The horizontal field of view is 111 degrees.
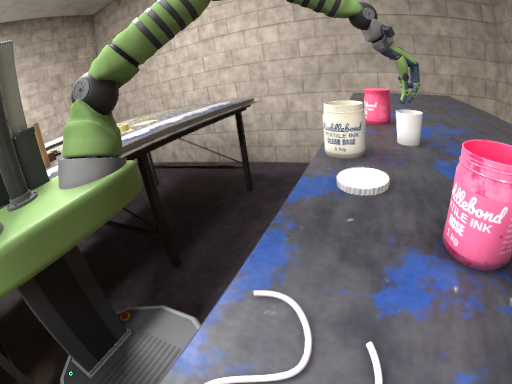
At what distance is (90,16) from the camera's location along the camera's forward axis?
3.197 meters

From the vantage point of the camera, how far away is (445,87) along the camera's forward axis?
2.029 m

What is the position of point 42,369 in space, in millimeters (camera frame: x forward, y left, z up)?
(833, 1109, -922)

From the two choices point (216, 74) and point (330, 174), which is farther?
point (216, 74)

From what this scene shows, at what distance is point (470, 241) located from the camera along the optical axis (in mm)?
221

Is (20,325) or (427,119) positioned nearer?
(427,119)

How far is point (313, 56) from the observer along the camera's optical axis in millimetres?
2460

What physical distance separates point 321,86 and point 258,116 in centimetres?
82.1

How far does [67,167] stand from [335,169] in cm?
57.5

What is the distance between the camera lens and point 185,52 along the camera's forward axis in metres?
2.982

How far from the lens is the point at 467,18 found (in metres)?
1.598

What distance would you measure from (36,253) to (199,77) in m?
3.168

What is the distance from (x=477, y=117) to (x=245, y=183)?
7.033ft

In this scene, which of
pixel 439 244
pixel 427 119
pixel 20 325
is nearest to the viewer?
pixel 439 244

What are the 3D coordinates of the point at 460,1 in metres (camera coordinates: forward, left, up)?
(1.547, -1.992, 1.856)

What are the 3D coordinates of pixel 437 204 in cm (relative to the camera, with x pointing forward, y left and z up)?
(36.3, -29.6, -2.0)

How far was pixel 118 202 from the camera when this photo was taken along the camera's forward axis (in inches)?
20.03

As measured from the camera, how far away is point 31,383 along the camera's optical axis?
2.020 feet

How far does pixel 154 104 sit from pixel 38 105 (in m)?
1.813

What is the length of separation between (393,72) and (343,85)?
54.7cm

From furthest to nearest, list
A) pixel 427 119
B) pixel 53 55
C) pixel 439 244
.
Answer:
pixel 53 55 > pixel 427 119 > pixel 439 244

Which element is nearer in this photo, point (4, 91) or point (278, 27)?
point (4, 91)

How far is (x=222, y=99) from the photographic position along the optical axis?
3.091 meters
